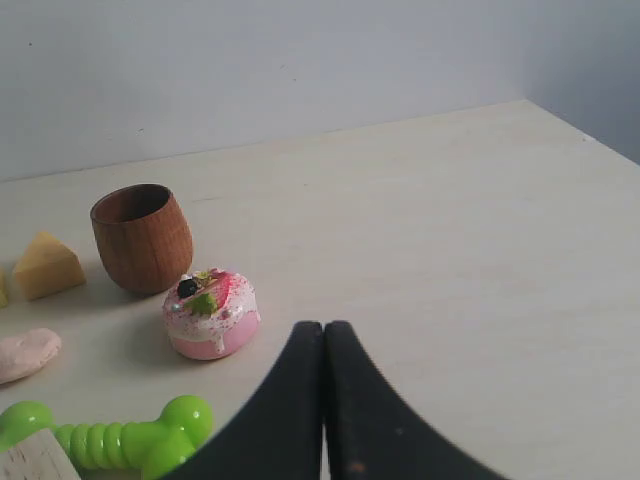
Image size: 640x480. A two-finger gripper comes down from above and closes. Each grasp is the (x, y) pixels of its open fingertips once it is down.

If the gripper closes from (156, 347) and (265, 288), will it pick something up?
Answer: Yes

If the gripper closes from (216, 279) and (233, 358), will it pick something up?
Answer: Yes

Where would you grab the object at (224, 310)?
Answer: [[159, 319], [263, 314]]

